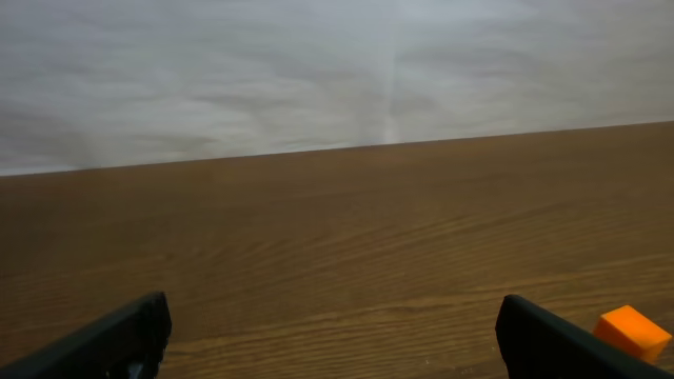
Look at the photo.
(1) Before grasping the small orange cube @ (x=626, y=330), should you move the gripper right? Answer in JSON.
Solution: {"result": true}
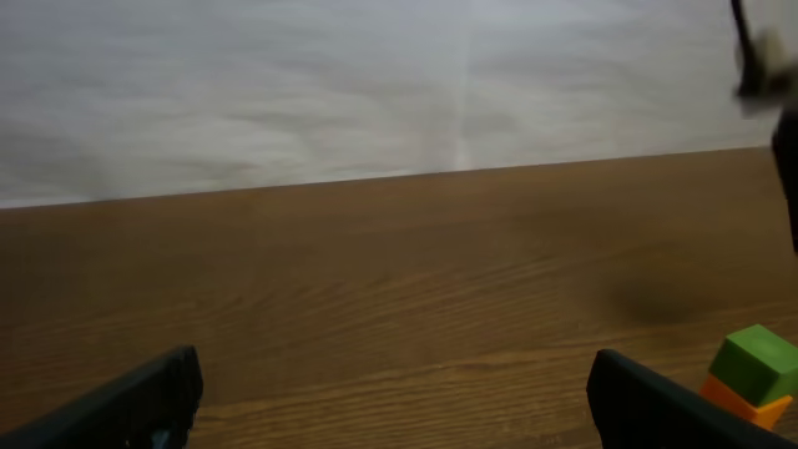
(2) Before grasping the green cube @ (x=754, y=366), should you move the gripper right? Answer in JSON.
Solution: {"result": true}
